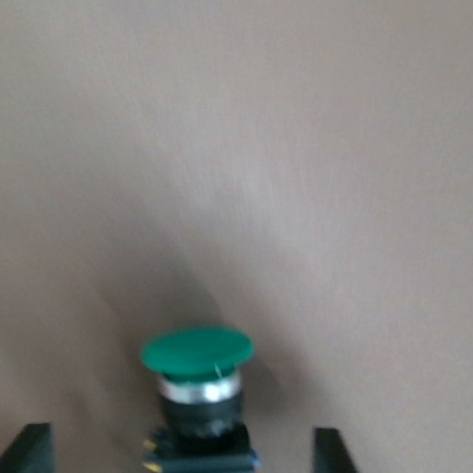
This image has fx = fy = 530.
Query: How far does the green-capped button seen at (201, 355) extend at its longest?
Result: It's about 3.9 centimeters long.
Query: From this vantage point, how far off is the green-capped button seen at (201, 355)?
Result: 18.5 centimeters from the camera.
